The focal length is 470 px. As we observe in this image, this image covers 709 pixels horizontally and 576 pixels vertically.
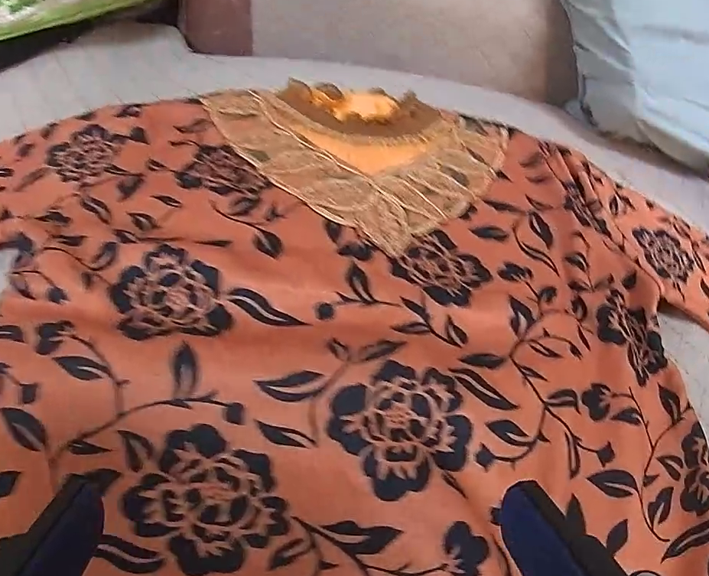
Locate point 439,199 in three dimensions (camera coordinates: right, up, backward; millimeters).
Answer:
(66, 69, -355)

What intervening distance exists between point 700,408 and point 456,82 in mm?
459

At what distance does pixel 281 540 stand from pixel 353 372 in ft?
0.29

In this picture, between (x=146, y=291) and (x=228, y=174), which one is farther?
(x=228, y=174)

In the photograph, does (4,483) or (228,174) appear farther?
(228,174)

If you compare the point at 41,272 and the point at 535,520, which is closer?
the point at 535,520

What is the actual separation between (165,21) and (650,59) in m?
0.62

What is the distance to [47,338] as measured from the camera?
209 millimetres

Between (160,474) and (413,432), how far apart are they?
0.401 feet

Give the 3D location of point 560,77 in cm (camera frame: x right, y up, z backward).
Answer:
(28.2, 28.9, -54.9)

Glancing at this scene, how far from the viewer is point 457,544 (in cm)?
18.6

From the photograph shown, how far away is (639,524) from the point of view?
20.5cm

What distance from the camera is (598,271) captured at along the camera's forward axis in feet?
1.09

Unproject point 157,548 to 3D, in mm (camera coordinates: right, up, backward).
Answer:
(-82, -109, -164)

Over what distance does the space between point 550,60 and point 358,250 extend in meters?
0.45

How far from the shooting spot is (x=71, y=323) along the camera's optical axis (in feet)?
0.72

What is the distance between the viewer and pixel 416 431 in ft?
0.72

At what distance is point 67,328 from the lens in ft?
0.71

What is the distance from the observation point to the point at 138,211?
0.29 metres

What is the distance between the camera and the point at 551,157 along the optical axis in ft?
1.36

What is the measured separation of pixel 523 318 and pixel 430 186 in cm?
13.1

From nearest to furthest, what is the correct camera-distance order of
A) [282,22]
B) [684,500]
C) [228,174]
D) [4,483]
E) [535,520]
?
[535,520]
[4,483]
[684,500]
[228,174]
[282,22]

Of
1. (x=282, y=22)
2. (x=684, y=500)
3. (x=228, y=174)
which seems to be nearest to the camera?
(x=684, y=500)
